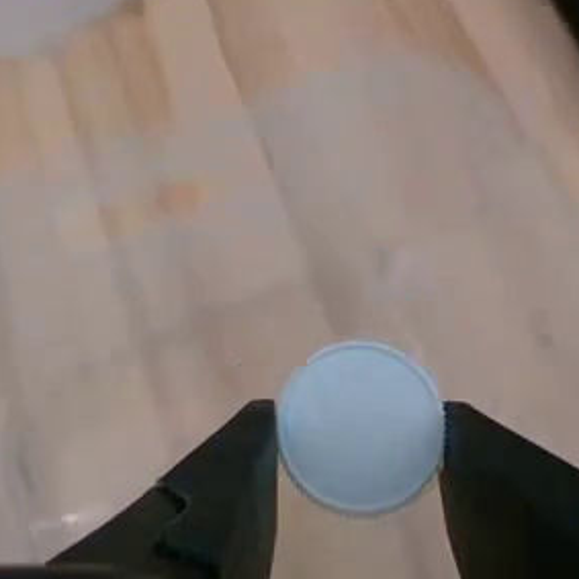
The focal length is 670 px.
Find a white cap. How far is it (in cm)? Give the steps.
Position in the image: (359, 410)
Edges: (360, 342), (360, 514)
Span in the image = 514 − 342 = 172 px
Physical span ≈ 2.6 cm
Distance from the camera = focal length × physical span ÷ span in the image = 670 × 2.6 ÷ 172 = 10.1 cm
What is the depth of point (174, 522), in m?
0.066
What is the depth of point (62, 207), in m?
0.211
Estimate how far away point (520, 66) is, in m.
0.252
